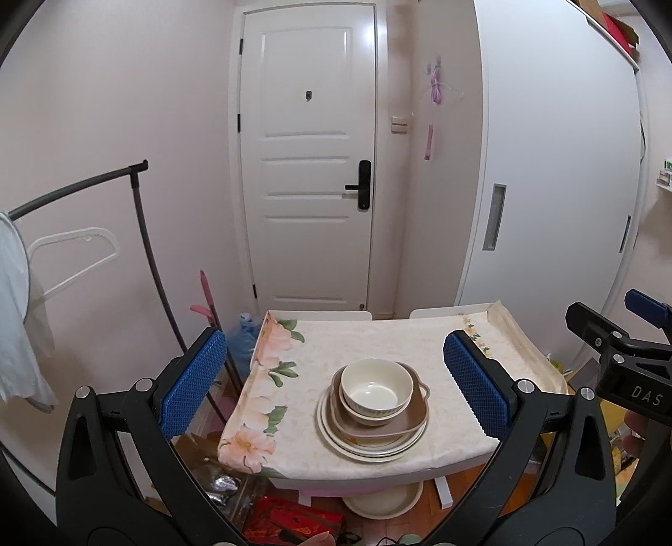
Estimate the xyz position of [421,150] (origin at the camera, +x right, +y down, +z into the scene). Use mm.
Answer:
(408, -548, 1114)

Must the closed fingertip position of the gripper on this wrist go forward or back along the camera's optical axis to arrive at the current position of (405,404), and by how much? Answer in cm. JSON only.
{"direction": "forward", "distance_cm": 24.3}

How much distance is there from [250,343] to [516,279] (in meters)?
1.11

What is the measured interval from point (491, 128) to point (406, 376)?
0.68 meters

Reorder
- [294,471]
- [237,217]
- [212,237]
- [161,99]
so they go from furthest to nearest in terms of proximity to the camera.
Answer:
[237,217] → [212,237] → [161,99] → [294,471]

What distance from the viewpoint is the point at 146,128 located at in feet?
1.93

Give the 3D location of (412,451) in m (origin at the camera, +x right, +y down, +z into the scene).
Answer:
(0.133, 0.323, 0.348)

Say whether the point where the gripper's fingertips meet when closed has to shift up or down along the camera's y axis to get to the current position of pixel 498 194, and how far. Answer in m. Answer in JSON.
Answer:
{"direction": "up", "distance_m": 0.244}

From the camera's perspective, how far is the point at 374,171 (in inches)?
53.83

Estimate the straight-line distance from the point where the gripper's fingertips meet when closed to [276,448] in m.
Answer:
0.38

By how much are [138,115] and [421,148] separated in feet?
3.88

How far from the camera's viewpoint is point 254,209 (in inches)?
57.08

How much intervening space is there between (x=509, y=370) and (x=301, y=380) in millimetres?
495

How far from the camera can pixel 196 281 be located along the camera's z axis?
1023 mm

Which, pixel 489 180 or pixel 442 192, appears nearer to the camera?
pixel 489 180

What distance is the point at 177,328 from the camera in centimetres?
55.0

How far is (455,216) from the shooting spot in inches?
31.41

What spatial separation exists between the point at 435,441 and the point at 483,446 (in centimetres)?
9.5

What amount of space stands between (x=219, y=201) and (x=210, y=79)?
25.48 inches

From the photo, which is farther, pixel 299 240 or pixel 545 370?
pixel 299 240

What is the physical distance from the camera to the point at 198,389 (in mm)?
81

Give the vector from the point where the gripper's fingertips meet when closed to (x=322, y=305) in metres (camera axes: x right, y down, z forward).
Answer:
(-0.090, 0.239, 1.601)

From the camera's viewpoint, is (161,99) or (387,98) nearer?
(161,99)

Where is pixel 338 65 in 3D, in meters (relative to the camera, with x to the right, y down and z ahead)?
(0.014, -1.085, 1.104)

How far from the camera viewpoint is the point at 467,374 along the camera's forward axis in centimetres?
8.7

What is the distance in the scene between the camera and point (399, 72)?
3.654 feet

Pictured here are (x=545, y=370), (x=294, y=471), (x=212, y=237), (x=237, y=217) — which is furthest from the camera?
(x=237, y=217)
